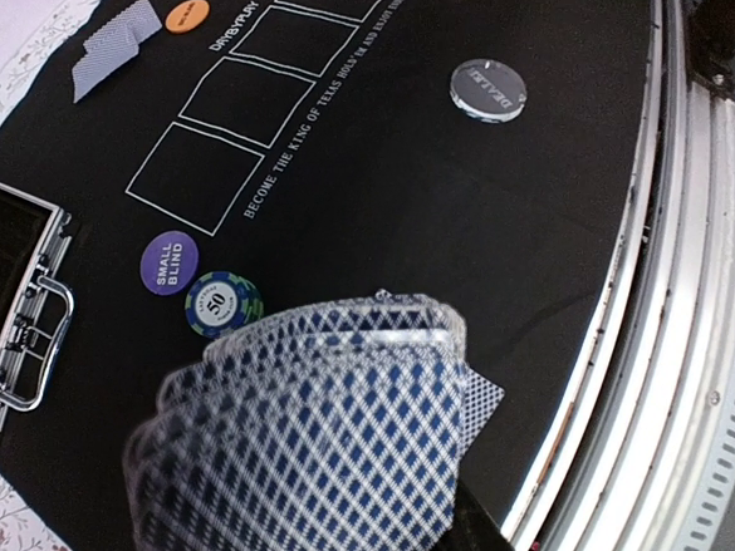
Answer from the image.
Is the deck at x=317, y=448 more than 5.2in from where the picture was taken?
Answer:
No
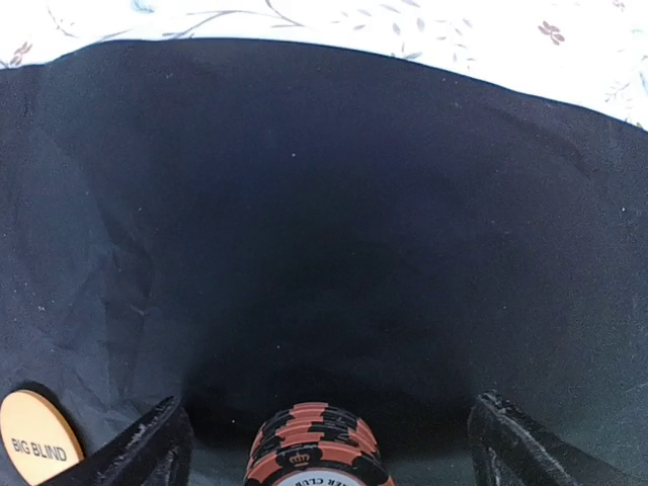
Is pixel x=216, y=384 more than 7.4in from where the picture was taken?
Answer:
No
